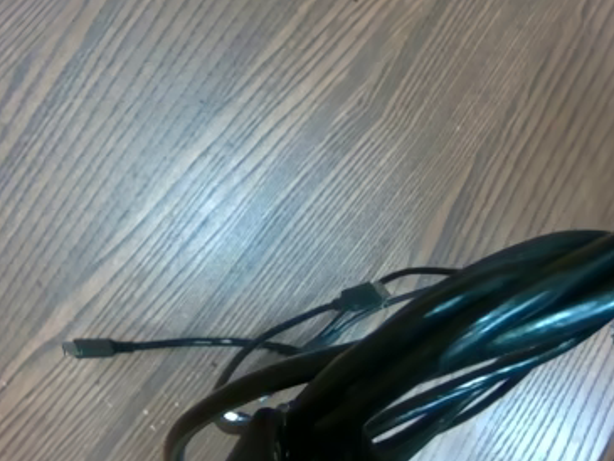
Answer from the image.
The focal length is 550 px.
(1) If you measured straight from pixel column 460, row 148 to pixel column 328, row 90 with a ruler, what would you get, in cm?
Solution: About 10.3 centimeters.
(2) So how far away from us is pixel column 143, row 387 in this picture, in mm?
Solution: About 346 millimeters.
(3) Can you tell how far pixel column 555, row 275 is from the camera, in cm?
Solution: About 9.3 centimeters.
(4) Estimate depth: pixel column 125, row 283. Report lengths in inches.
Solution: About 13.9 inches.
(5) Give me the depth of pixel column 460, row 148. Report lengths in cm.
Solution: About 39.2 centimeters.
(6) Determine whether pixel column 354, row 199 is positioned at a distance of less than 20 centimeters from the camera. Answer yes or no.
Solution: No.
